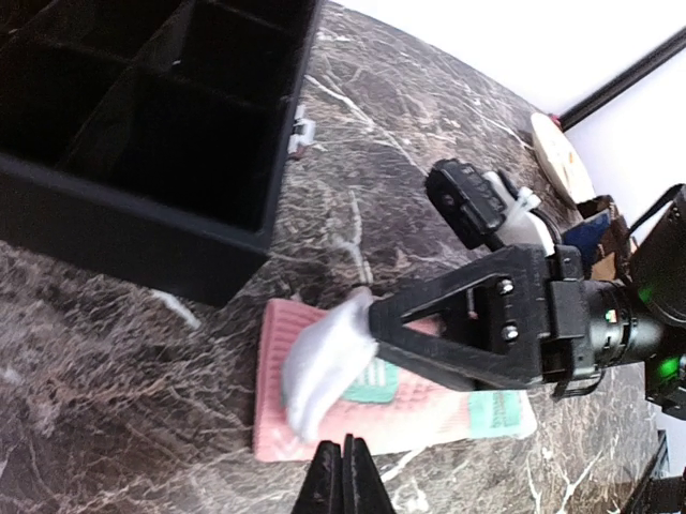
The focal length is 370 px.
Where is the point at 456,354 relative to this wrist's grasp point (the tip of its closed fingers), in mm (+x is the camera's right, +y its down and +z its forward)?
(50, -10, 58)

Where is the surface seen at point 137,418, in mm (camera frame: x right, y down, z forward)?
(-90, 74, 142)

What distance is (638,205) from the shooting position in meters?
0.587

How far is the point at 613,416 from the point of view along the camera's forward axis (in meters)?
0.360

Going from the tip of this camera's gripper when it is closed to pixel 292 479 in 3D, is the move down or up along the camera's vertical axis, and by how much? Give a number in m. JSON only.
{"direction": "down", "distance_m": 0.062}

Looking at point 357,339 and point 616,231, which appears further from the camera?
point 616,231

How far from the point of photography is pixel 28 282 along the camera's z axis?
13.6 cm

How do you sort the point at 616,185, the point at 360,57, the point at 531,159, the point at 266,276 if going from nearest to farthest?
1. the point at 266,276
2. the point at 360,57
3. the point at 531,159
4. the point at 616,185

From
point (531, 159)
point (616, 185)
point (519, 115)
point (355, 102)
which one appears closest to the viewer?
point (355, 102)

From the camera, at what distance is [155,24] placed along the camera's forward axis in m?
0.194

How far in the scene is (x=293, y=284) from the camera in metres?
0.210

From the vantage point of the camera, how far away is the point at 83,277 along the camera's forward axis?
0.152 metres

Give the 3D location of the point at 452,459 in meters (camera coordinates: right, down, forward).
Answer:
(0.081, 0.137, 0.217)

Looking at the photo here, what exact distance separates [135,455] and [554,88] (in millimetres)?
856

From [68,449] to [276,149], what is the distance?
0.163 metres

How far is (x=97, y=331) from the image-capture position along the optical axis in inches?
5.79

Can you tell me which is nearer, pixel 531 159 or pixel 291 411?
pixel 291 411

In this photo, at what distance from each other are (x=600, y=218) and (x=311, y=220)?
1.128 ft

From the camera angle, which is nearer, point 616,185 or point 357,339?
point 357,339

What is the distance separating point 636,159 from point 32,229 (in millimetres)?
929

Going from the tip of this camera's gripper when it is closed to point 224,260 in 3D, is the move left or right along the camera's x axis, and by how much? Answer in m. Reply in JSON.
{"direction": "left", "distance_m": 0.042}

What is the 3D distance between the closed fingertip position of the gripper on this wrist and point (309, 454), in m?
0.091

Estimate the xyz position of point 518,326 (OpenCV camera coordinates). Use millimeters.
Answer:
(81, 30, 146)

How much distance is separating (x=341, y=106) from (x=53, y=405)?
293mm

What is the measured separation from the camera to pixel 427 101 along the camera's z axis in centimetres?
37.6

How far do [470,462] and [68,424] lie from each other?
0.249 metres

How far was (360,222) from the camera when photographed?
255 mm
